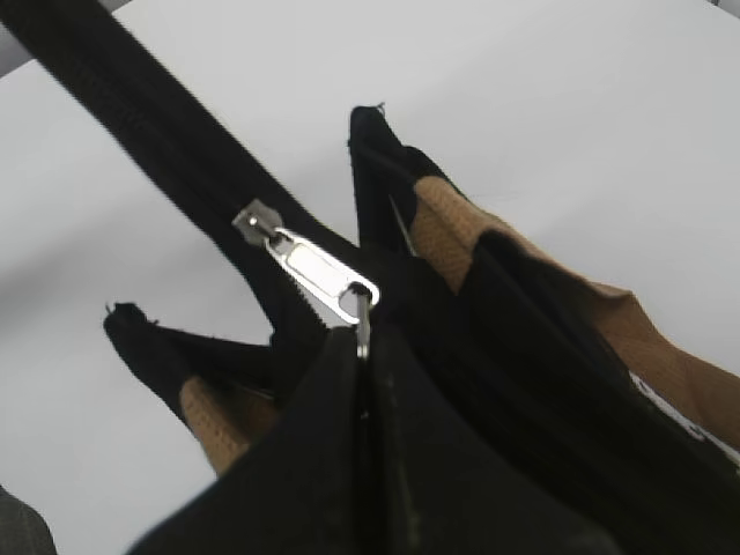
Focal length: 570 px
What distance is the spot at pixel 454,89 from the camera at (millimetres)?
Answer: 390 mm
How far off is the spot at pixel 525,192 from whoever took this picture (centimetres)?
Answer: 34.3 cm
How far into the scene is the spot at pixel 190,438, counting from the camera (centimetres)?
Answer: 32.7 cm
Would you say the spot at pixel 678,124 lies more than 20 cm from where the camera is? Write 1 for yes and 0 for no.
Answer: 1
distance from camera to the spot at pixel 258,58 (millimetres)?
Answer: 449 mm
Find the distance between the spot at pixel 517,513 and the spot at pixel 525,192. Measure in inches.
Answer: 11.8 in
